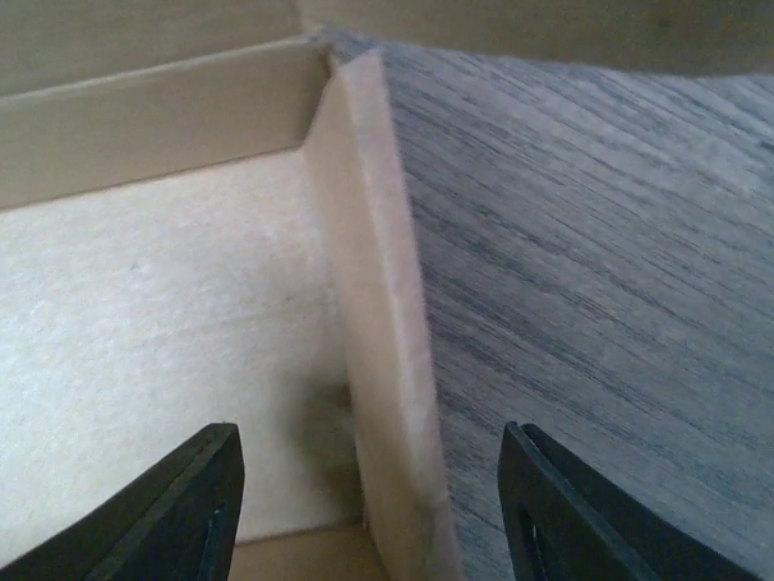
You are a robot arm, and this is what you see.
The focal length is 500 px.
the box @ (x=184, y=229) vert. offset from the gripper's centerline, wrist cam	Up 0.027 m.
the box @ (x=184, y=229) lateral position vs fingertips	Left 0.049 m.
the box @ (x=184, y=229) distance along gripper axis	0.051 m.
